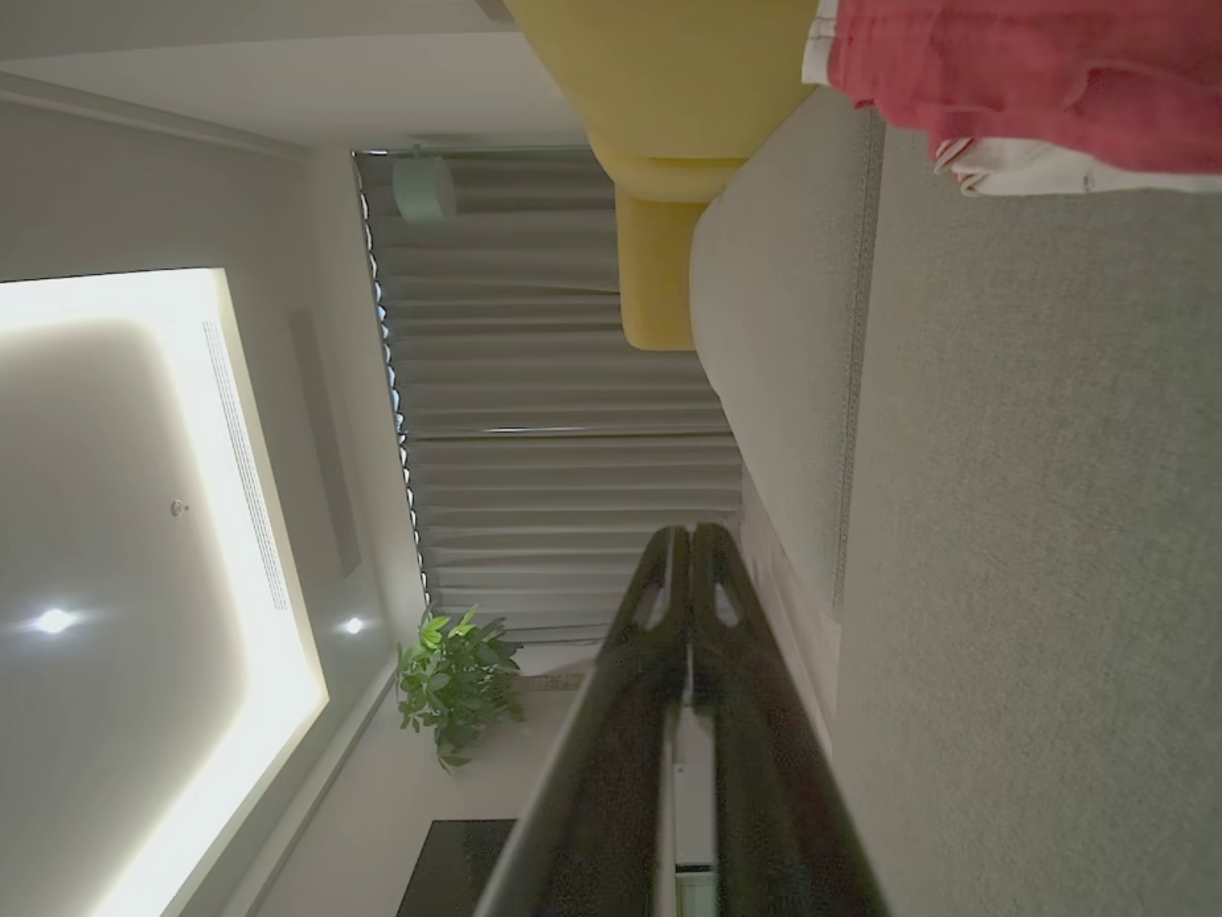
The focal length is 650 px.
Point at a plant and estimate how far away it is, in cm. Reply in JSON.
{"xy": [456, 667], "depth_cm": 346.5}
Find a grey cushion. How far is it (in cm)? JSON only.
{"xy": [798, 396], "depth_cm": 66.6}
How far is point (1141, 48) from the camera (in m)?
0.094
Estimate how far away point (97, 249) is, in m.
2.075
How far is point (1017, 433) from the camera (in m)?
0.215
